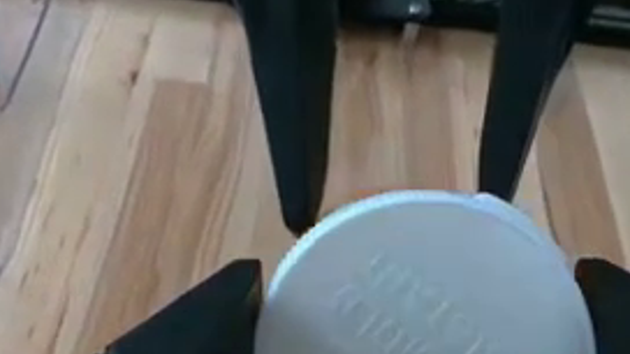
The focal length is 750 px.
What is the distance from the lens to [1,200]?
38.9 cm

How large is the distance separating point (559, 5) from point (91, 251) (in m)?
0.322

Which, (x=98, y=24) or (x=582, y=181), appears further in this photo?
(x=98, y=24)

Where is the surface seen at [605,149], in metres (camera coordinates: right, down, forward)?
(0.197, -0.019, 0.495)

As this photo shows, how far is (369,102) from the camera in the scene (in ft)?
1.658

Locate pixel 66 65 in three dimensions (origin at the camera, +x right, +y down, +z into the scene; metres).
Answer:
(-0.163, -0.073, 0.502)

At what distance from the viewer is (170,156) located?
46.1 centimetres

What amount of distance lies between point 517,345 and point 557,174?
1.340ft

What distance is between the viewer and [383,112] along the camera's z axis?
50.0 cm

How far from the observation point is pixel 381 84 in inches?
20.33

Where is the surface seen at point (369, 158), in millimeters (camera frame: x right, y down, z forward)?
(35, -12, 472)

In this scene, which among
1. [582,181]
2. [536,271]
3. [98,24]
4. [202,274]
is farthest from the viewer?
[98,24]

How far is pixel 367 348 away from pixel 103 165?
0.382 m

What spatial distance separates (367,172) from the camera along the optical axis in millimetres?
465

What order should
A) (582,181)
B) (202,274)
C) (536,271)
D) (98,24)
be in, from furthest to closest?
1. (98,24)
2. (582,181)
3. (202,274)
4. (536,271)

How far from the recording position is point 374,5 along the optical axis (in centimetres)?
54.1

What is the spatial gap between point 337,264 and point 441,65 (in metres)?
0.460

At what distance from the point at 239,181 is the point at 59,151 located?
11.0cm

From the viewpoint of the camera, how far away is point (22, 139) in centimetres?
43.9

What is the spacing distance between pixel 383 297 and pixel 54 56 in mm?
464

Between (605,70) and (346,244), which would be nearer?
(346,244)

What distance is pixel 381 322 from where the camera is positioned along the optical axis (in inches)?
3.65

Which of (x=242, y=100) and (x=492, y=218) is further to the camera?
(x=242, y=100)
